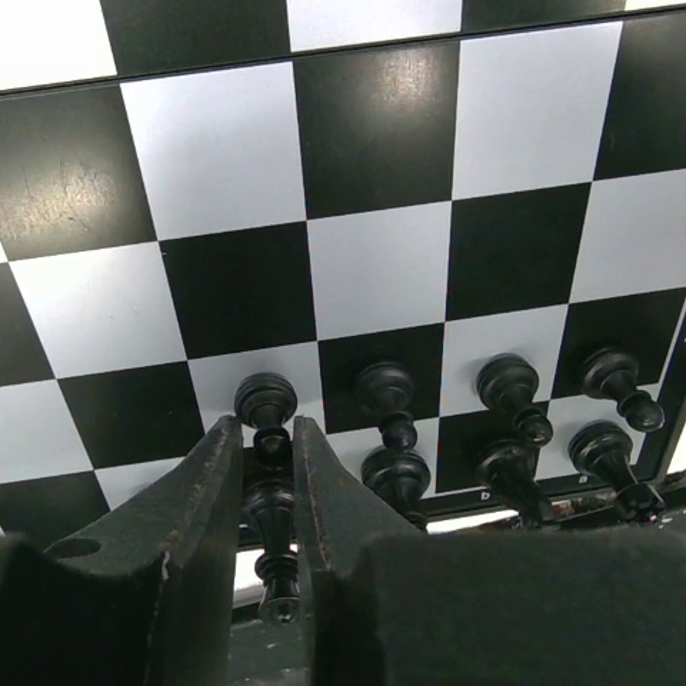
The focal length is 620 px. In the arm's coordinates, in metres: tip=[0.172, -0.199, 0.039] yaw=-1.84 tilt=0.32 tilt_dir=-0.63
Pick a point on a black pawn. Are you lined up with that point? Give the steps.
Black pawn: at (609, 368)
Where the gripper would land: (265, 417)
Gap right in the picture ≈ 0.089 m
Gap up in the picture ≈ 0.007 m
Picture right, in the arm's axes = (cos(yaw), sin(yaw)) = (cos(-1.84), sin(-1.84)) = (-0.266, -0.964)
Picture up, in the arm's axes = (-sin(yaw), cos(yaw)) = (0.964, -0.266)
Move = gap right × picture right + gap up × picture up = 0.089 × (-0.266, -0.964) + 0.007 × (0.964, -0.266) = (-0.017, -0.088) m
New position = tip + move = (0.172, -0.199) + (-0.017, -0.088) = (0.155, -0.287) m
Length of the move = √((-0.017)² + (-0.088)²) = 0.090 m
Lined up (within 0.02 m)? 0.090 ≥ 0.02, so no
